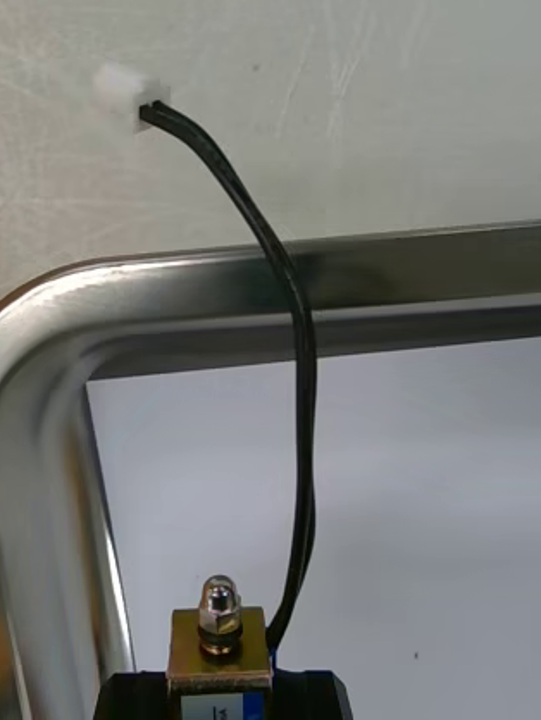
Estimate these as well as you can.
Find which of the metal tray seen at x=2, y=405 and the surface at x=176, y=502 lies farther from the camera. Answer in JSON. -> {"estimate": "surface at x=176, y=502"}
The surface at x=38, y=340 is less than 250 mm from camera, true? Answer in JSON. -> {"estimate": true}
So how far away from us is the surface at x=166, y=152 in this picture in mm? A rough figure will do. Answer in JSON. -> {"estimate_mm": 141}
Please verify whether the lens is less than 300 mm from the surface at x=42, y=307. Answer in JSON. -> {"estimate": true}
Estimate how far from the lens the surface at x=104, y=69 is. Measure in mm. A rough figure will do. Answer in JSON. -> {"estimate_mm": 137}
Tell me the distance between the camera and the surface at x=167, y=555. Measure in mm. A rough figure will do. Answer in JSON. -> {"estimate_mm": 156}
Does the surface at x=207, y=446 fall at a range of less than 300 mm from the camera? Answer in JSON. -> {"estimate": true}
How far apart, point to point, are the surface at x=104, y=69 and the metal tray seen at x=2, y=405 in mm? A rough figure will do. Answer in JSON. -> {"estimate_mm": 71}
